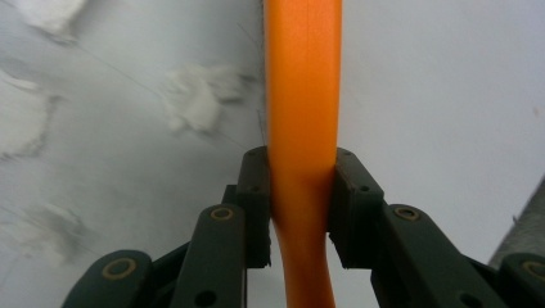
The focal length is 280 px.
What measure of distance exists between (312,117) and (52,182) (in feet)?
0.465

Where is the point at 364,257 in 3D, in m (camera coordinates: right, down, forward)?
(0.026, 0.029, 0.079)

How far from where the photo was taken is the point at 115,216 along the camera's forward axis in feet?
0.491

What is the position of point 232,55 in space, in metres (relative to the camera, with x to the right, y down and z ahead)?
(-0.021, -0.053, 0.148)

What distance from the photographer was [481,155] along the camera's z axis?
17.6 centimetres

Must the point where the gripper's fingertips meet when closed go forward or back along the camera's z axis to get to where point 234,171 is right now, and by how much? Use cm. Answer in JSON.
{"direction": "forward", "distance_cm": 4.4}

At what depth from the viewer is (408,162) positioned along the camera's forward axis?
17.0 cm

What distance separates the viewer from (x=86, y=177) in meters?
0.146

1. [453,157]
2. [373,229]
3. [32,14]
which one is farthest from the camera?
[453,157]

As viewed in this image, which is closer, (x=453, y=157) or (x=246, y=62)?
(x=246, y=62)

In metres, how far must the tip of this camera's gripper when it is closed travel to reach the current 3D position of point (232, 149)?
0.054

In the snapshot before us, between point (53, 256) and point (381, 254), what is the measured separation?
166 mm

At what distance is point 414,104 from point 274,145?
0.118 m

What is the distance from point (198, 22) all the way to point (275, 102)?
0.088 meters

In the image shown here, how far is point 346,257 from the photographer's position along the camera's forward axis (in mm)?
79

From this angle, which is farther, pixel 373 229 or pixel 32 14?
pixel 32 14

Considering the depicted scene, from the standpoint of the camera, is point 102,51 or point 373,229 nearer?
point 373,229

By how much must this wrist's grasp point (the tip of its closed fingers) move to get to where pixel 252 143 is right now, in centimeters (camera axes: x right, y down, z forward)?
(-1.9, -1.5, 4.3)

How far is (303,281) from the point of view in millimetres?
97

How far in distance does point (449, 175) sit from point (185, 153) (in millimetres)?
161

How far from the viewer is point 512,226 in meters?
0.186

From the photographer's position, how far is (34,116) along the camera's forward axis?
0.138m

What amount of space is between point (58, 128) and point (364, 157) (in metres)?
0.166

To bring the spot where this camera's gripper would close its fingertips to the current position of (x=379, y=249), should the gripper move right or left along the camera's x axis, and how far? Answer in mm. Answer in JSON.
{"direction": "right", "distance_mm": 20}

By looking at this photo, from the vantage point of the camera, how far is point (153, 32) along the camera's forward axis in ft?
0.465

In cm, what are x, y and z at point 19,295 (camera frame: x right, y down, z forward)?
(-13.4, 7.5, 14.8)

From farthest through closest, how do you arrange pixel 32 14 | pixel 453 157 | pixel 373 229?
pixel 453 157, pixel 32 14, pixel 373 229
